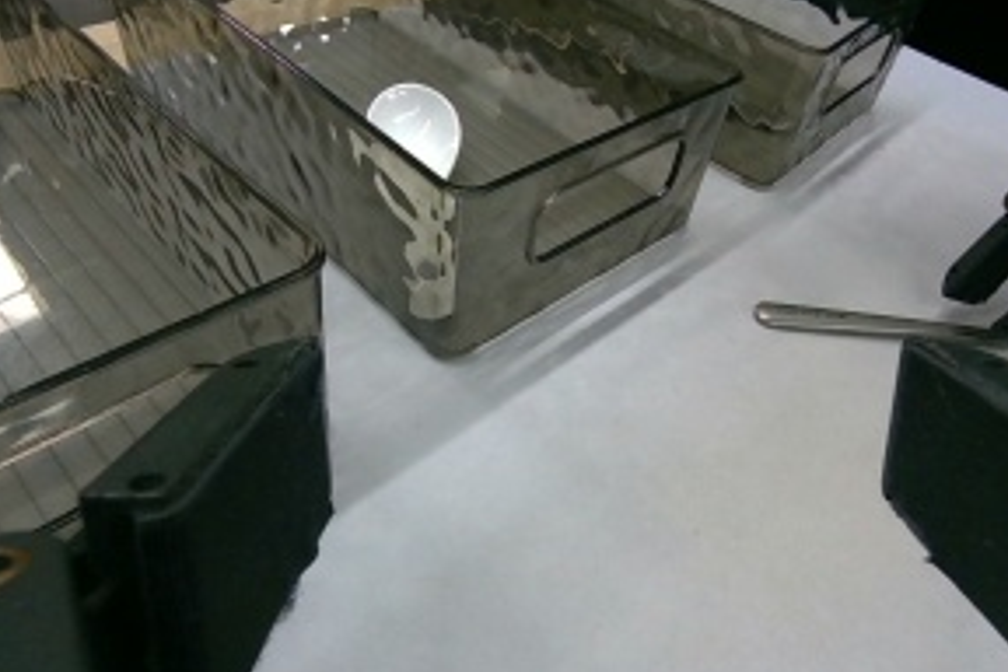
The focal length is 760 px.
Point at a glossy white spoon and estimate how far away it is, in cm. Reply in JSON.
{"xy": [411, 124], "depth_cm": 34.7}
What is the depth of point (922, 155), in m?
0.44
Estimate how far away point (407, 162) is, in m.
0.23
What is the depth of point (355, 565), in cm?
21.8
